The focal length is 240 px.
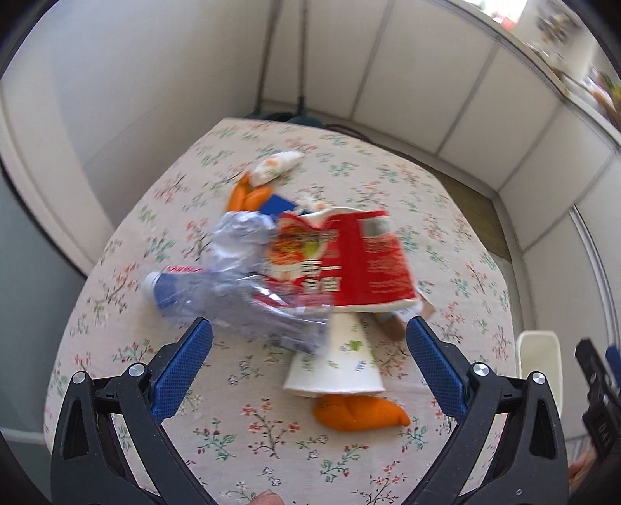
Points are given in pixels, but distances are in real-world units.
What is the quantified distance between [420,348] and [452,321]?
0.747 feet

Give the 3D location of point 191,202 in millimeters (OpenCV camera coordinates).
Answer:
(-155, -66, 280)

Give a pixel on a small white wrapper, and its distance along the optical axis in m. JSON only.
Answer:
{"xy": [275, 165], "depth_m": 0.297}

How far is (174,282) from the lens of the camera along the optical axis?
0.18m

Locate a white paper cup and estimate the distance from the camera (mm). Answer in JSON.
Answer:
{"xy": [337, 365], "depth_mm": 180}

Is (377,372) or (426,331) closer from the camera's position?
(426,331)

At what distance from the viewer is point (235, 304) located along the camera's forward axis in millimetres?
186

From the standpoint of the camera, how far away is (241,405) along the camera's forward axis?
0.585ft

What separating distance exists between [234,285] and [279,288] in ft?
0.12

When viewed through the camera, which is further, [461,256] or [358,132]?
[358,132]

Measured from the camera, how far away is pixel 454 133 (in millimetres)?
763

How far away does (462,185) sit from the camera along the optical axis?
3.112 feet

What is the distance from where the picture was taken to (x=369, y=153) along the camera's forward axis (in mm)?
395

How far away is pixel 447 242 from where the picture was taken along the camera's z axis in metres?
0.34

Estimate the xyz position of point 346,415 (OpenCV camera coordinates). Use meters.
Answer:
(0.031, 0.140, 0.172)

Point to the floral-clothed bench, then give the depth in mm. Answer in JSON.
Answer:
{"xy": [271, 446], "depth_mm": 162}

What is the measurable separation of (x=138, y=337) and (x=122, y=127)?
37.0cm

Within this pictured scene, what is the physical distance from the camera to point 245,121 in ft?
1.33

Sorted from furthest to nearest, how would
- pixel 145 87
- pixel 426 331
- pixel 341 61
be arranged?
pixel 341 61 > pixel 145 87 > pixel 426 331

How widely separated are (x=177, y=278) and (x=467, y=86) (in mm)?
1028
